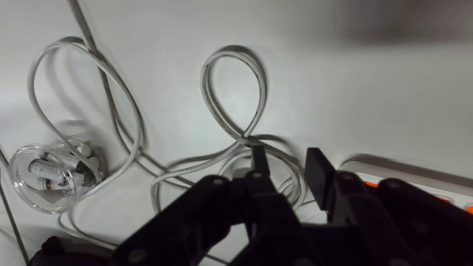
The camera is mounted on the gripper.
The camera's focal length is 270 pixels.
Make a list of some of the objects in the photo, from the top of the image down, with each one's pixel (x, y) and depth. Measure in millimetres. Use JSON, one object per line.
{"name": "small glass vial", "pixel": [72, 162], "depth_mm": 439}
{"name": "white cable", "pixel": [297, 194], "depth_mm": 400}
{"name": "white power strip", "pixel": [461, 195], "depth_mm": 324}
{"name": "white cable", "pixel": [79, 234], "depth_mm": 556}

